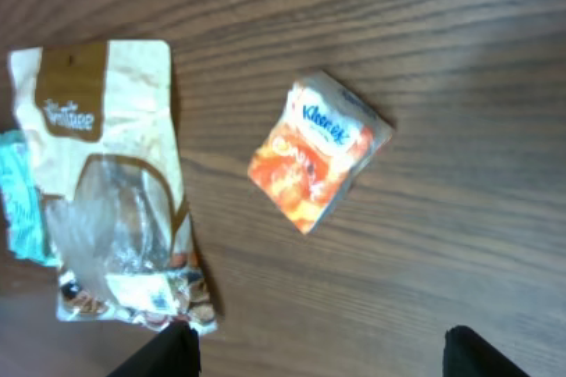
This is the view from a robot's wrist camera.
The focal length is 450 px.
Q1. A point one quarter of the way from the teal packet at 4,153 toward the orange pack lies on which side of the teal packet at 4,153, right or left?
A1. Right.

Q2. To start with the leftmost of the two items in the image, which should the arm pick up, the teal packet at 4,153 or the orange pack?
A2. The teal packet.

